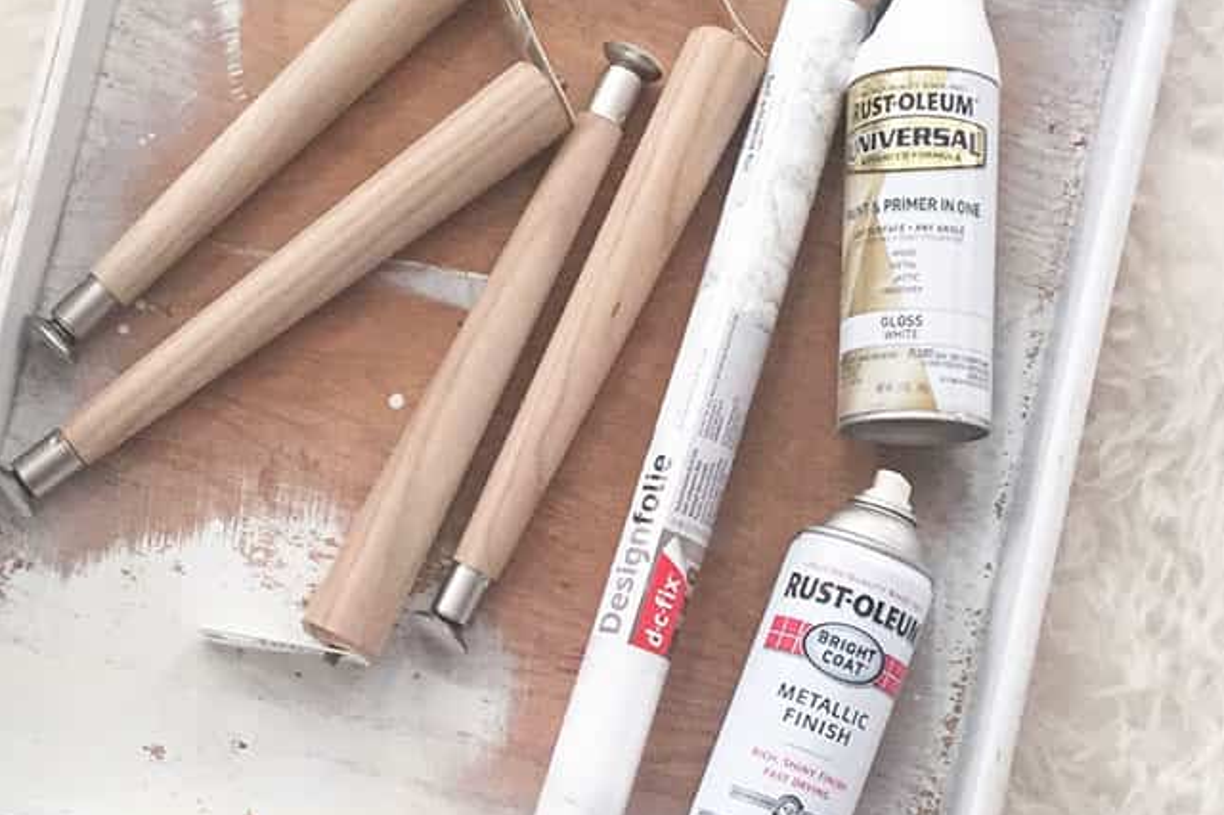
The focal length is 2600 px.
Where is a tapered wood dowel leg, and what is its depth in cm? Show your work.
Location: (605, 299)
Edges: (452, 622), (735, 35)
Size in pixels = √((735 - 452)² + (622 - 35)²) = 652 px
Physical size ≈ 28.7 cm
Depth = focal length · physical size / size in pixels = 2600 · 28.7 / 652 = 114.4 cm
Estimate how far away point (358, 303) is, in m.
1.173
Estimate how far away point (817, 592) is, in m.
1.125
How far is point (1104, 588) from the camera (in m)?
1.274
